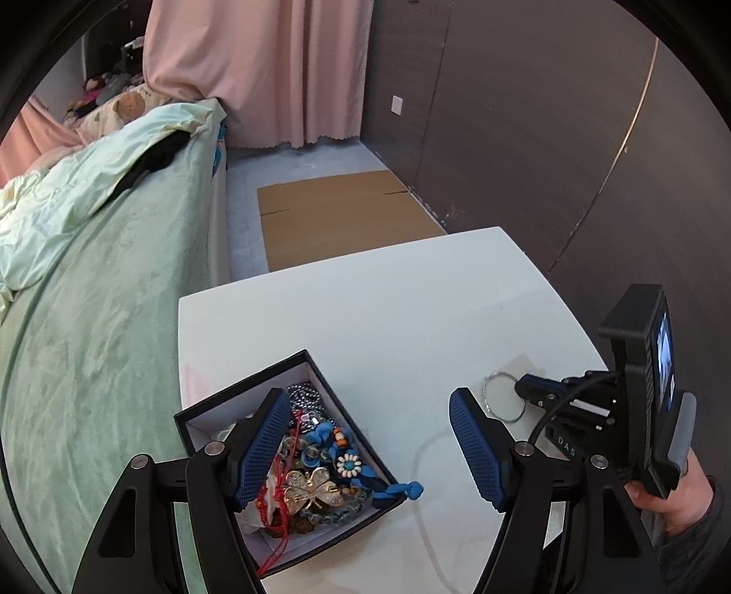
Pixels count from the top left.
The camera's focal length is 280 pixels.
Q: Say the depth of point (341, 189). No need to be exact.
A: About 118 cm from the camera.
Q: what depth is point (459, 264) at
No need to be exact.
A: Point (459, 264) sits about 32 cm away.
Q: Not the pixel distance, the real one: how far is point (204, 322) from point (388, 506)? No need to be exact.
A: I get 23 cm.
